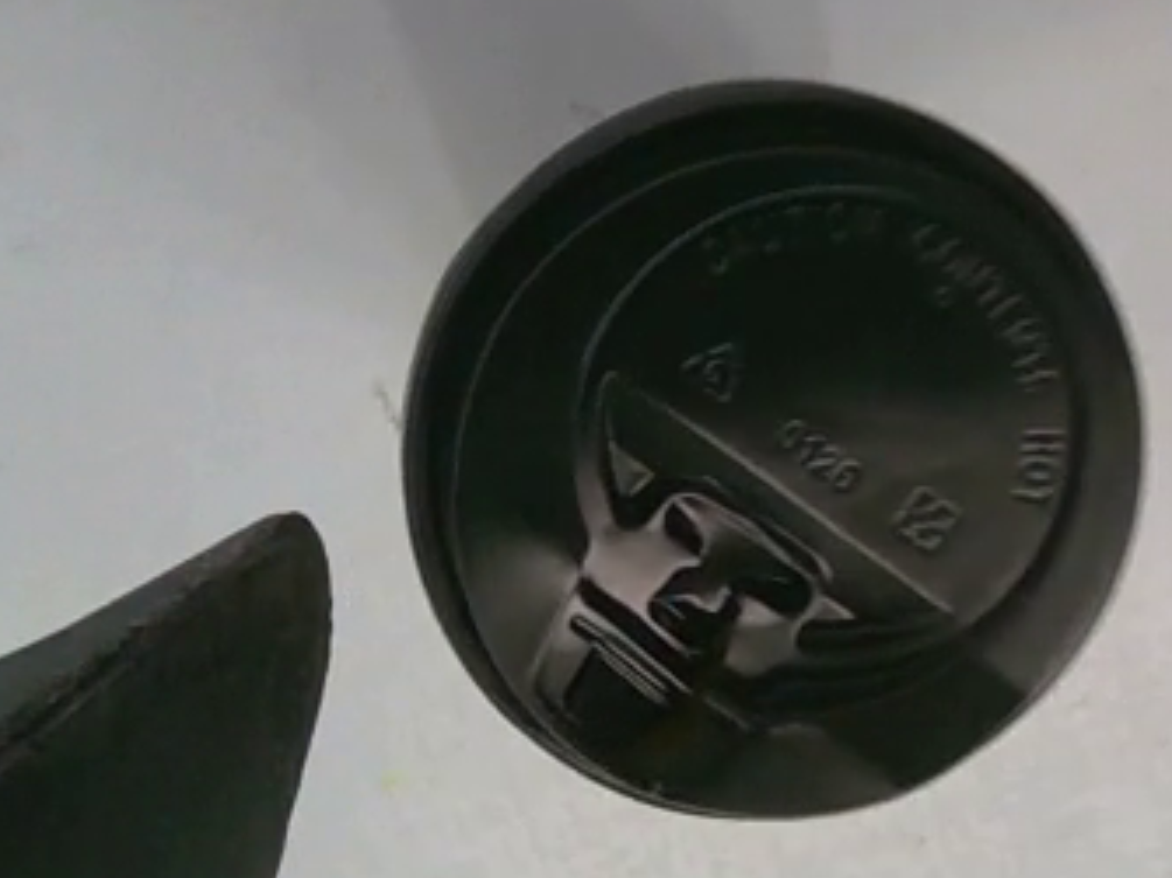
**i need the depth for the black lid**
Approximately 16.9 centimeters.

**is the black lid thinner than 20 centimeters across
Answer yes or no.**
Yes

